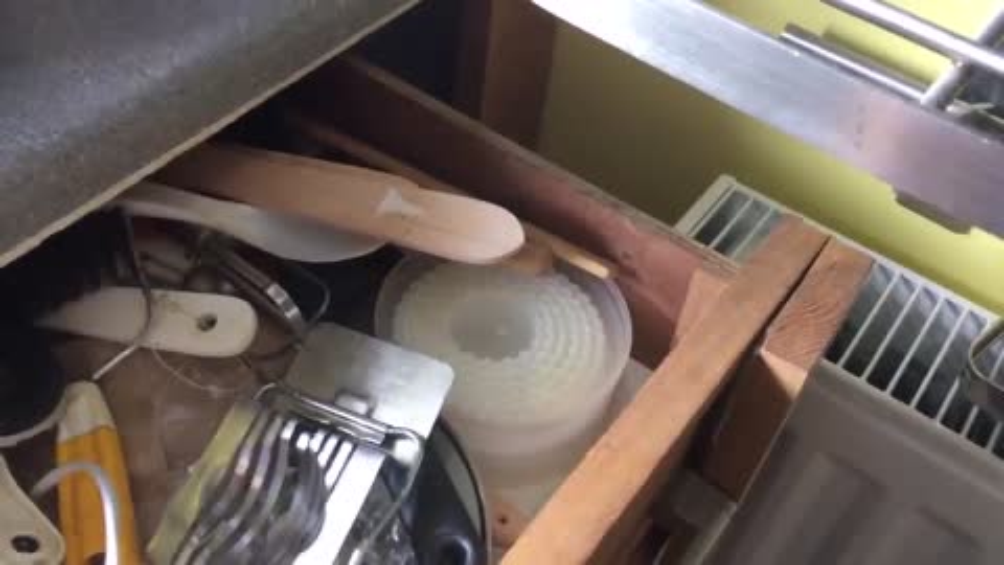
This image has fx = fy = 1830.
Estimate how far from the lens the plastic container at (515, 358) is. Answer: It's roughly 798 mm from the lens.
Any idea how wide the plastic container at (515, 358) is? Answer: Looks like 115 mm.
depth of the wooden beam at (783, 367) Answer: 727 mm, roughly.
